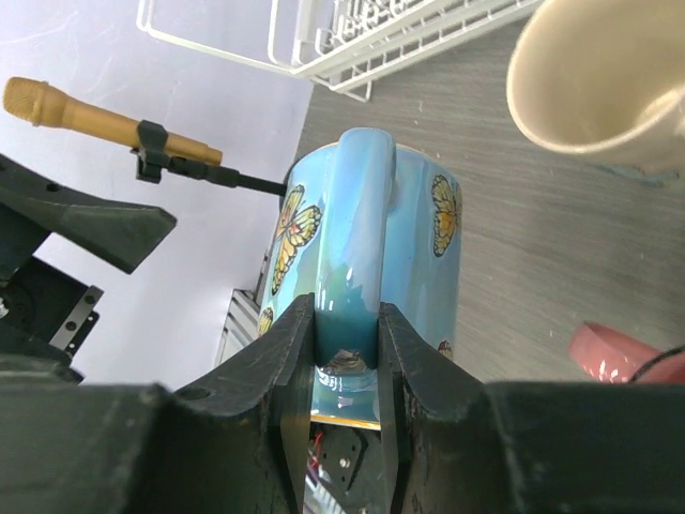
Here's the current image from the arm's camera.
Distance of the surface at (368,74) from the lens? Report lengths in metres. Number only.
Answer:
0.487
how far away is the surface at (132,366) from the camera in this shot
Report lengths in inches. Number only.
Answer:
29.9
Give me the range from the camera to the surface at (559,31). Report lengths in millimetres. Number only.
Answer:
236
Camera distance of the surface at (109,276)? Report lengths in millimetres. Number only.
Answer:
694
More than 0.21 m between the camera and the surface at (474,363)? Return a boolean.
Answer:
True
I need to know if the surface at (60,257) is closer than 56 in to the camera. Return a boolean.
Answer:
True
